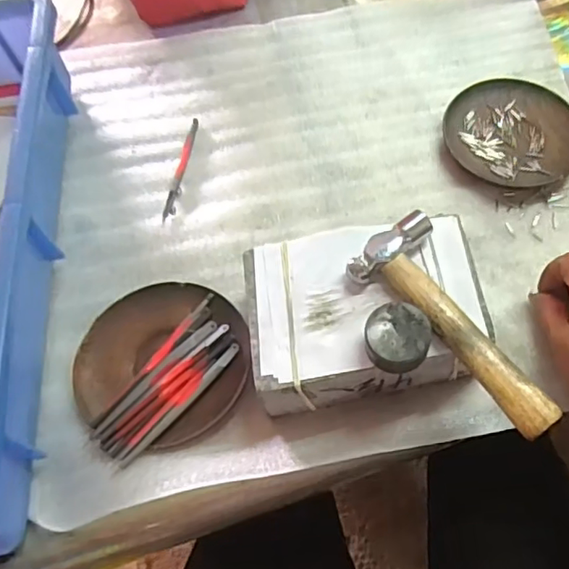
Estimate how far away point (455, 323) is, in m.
0.33
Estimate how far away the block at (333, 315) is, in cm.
38.1
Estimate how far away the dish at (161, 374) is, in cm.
39.1
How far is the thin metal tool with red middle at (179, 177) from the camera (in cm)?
48.0
